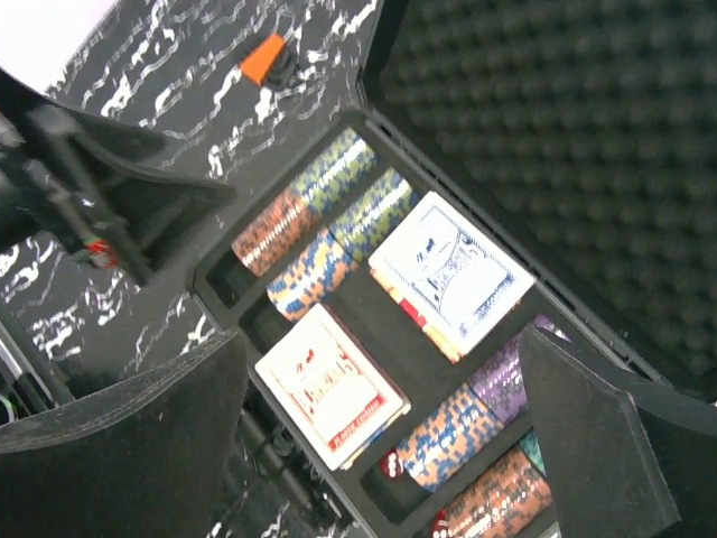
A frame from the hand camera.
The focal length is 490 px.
Compared with the point at (219, 80), is the point at (551, 87) closer to the camera? Yes.
Distance from camera: which is greater, the point at (2, 402) or the point at (640, 130)? The point at (2, 402).
Please tell me the depth of the point at (148, 47) as seen from the camera. 55.8 cm.
More than 14 cm between the camera and the point at (298, 372)? Yes.
please estimate depth for the point at (518, 438) 30.7 cm.
If you stretched a string from the point at (219, 80) straight to the point at (640, 130), how long would it be? 41.3 cm.
